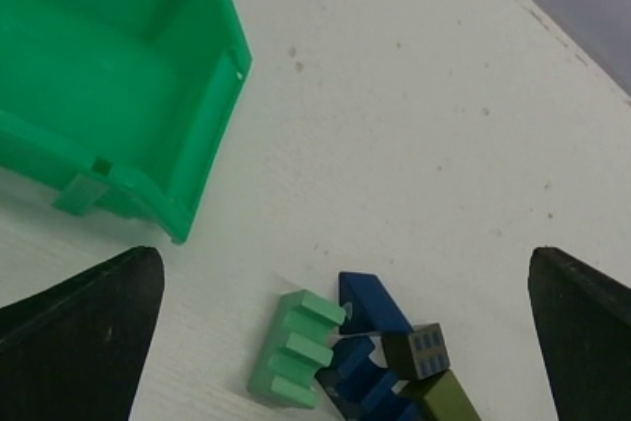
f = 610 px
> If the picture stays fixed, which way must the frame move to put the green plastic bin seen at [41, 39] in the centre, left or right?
left
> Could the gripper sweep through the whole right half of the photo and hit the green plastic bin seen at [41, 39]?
no
